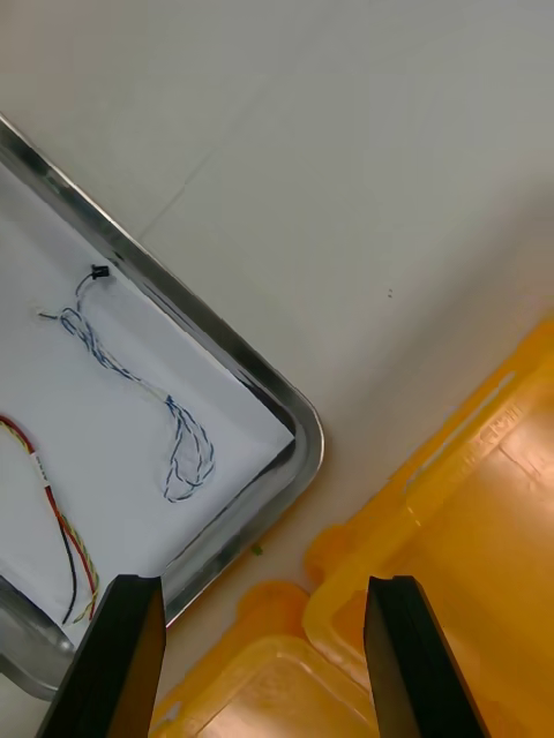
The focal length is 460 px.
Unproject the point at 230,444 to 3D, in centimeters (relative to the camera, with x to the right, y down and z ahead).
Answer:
(-2.4, 4.9, 29.5)

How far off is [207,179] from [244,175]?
2.3cm

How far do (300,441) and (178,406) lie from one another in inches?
3.19

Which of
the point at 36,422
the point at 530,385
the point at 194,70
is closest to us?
the point at 530,385

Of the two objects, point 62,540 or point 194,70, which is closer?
point 194,70

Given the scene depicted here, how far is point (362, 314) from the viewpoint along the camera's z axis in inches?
11.49

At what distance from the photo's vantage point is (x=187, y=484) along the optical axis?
0.299 meters

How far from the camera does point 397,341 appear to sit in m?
0.294

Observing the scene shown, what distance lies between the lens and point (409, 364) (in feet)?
0.971

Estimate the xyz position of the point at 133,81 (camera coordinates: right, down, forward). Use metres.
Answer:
(-0.081, -0.173, 0.271)

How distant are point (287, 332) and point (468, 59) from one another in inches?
7.74

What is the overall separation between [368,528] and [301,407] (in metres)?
0.078

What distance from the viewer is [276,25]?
0.267 metres

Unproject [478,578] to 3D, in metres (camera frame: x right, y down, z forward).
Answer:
(0.145, 0.144, 0.310)

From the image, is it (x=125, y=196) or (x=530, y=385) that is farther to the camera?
(x=125, y=196)

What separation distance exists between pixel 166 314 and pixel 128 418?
0.071 metres

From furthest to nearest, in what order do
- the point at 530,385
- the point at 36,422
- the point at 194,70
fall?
the point at 36,422
the point at 194,70
the point at 530,385

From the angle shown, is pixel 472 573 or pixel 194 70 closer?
pixel 194 70

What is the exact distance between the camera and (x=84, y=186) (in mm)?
278

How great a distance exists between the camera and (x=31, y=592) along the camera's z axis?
0.308 meters

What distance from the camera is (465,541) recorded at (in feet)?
1.007

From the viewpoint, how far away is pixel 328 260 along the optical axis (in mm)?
287

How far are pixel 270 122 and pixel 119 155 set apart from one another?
0.309ft
